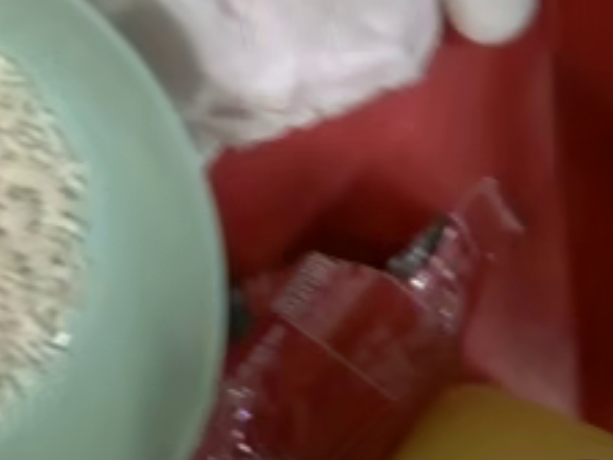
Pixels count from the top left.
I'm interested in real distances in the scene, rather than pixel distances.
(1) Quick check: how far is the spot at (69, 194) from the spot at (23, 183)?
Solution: approximately 9 millimetres
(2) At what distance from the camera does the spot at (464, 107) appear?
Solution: approximately 200 millimetres
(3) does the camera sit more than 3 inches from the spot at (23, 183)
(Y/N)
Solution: Y
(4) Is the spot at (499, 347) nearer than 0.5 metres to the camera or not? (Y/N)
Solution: Y
